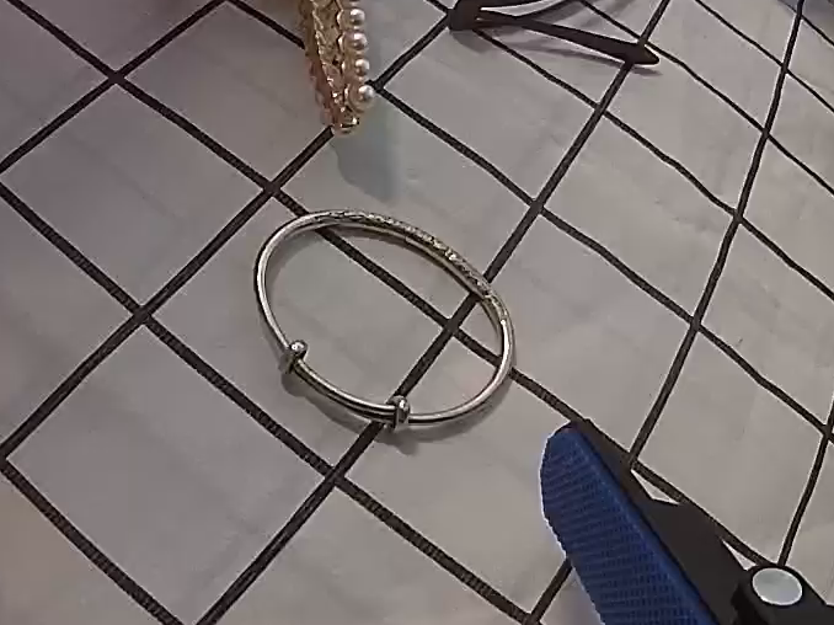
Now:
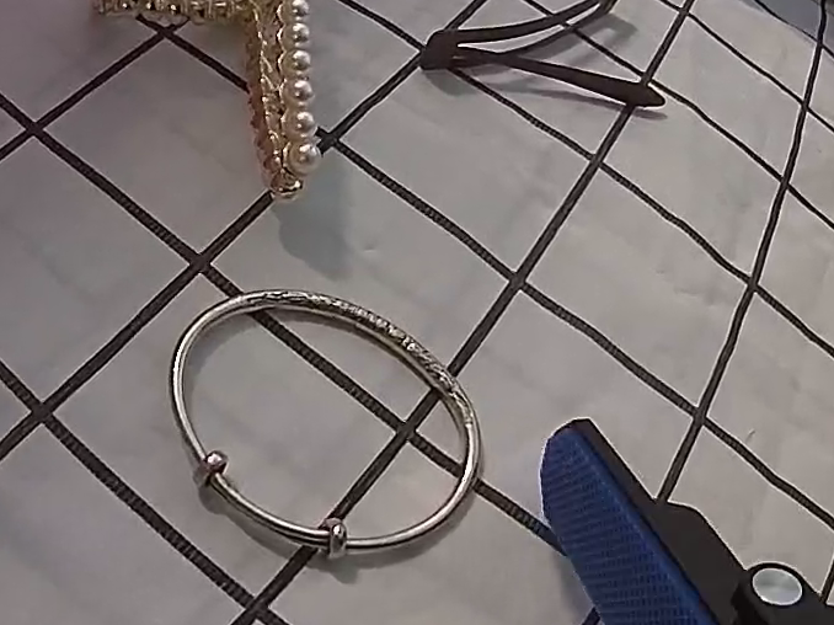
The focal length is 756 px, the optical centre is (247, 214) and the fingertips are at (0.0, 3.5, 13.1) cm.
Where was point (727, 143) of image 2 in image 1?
[715, 98]
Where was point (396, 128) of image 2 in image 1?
[430, 79]
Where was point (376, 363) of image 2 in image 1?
[424, 272]
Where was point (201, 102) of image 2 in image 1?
[262, 55]
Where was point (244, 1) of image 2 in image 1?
out of view
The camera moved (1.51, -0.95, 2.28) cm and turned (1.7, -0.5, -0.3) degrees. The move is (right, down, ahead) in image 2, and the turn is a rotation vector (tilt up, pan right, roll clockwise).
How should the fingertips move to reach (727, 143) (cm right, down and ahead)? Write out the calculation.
Match in image 1: (715, 98)
Lens distortion: too large to triangulate
Depth by eye ≈ 16.4 cm
Right of the camera ≈ 12.2 cm
Down from the camera ≈ -1.8 cm
Offset = (right, down, depth) − fingertips = (12.2, -1.8, 16.4) − (0.0, 3.5, 13.1) = (12.2, -5.3, 3.3) cm
If I closed now, would that point be between the fingertips? no
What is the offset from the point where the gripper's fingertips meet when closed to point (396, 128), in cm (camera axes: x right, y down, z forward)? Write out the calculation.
Match in image 1: (430, 79)
Lens distortion: too large to triangulate
Depth by eye ≈ 15.7 cm
Right of the camera = (x − centre x) × depth / focal length = (396 − 247) × 15.7 / 756 = 3.1 cm
Down from the camera = (y − centre y) × depth / focal length = (128 − 214) × 15.7 / 756 = -1.8 cm
Offset = (right, down, depth) − fingertips = (3.1, -1.8, 15.7) − (0.0, 3.5, 13.1) = (3.1, -5.3, 2.6) cm
If I closed now, would that point be between the fingertips? no
